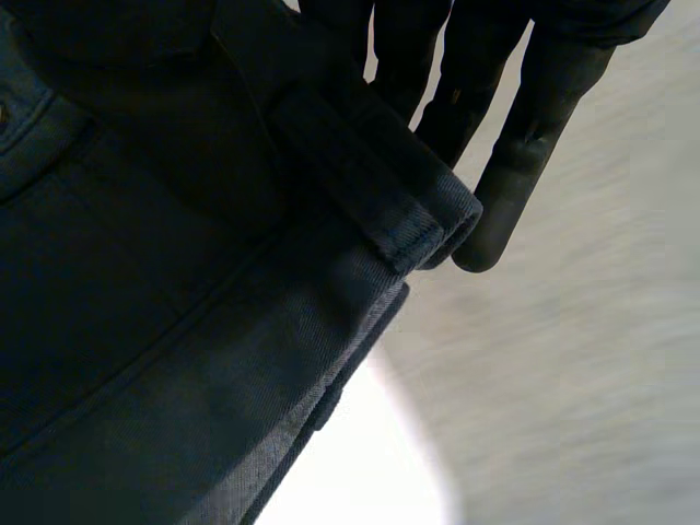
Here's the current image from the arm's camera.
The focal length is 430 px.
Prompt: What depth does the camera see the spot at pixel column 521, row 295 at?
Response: 54.5 cm

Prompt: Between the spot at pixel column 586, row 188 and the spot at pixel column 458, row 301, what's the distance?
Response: 20.5 cm

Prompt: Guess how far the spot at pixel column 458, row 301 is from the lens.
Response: 57.3 cm

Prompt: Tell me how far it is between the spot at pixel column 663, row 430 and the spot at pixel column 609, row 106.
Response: 38.7 cm

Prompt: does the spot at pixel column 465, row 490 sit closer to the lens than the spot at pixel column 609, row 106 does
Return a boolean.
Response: False

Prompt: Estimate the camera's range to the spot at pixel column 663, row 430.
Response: 51.1 cm

